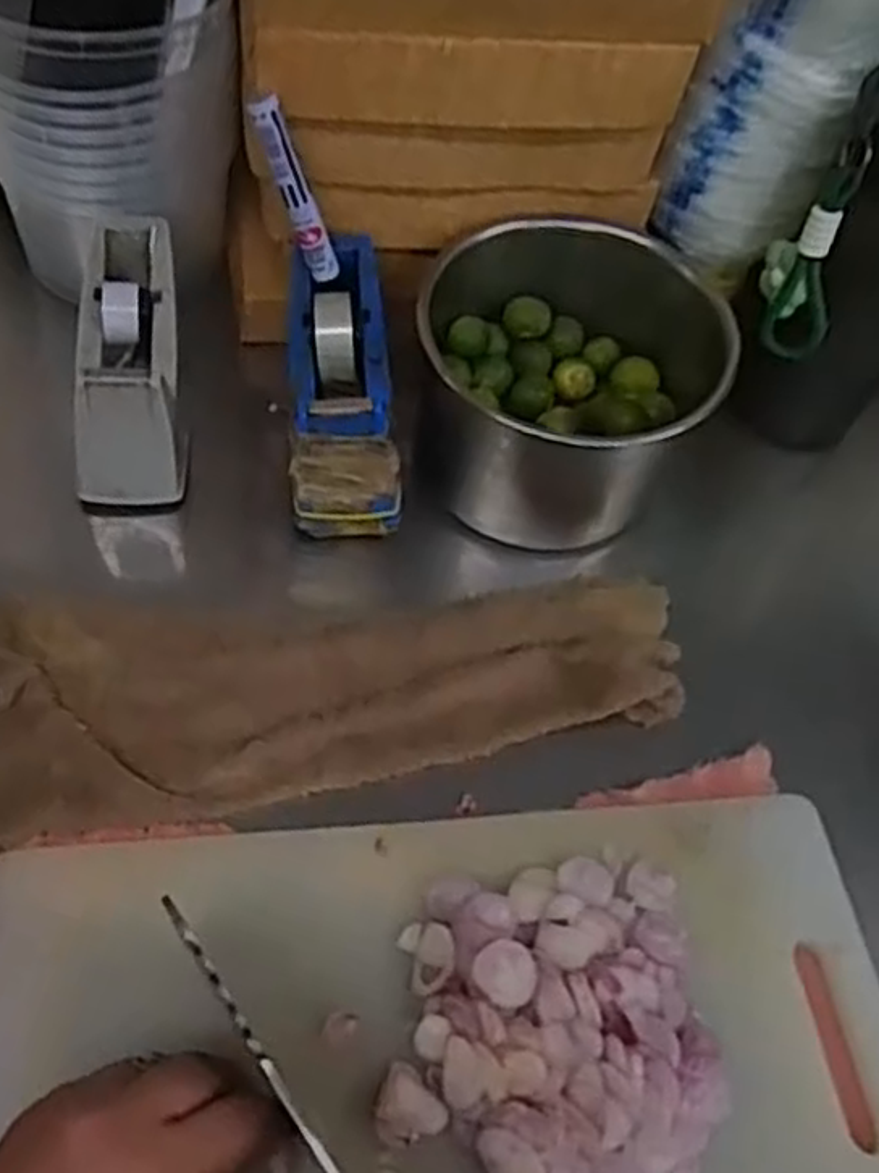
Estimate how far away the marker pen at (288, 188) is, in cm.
52.0
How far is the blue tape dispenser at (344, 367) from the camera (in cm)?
56.2
